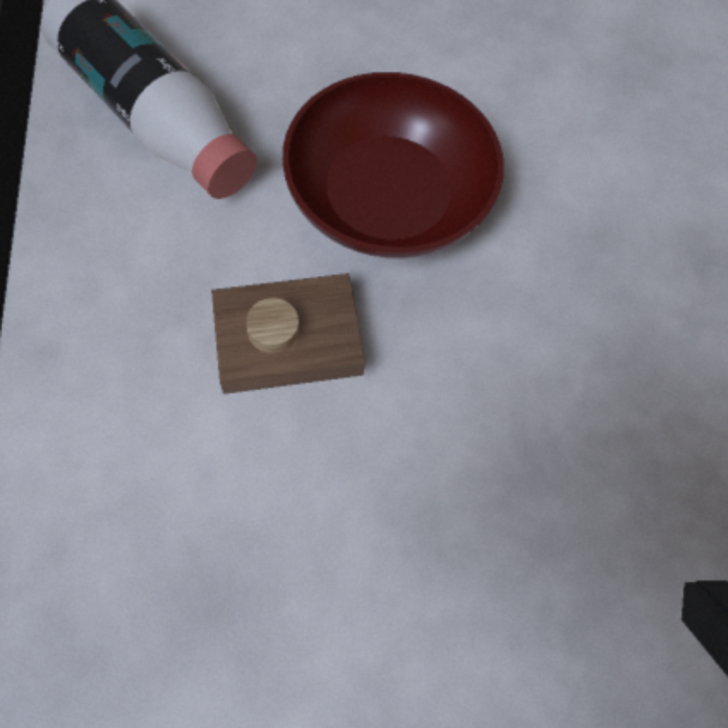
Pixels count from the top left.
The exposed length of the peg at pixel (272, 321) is 0.9 centimetres.
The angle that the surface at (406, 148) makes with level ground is 1 degree.
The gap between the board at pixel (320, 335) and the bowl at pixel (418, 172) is 1.1 centimetres.
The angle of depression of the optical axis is 68 degrees.
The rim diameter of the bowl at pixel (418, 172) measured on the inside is 10.3 centimetres.
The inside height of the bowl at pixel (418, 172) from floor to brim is 2.5 centimetres.
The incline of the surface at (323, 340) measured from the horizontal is 0 degrees.
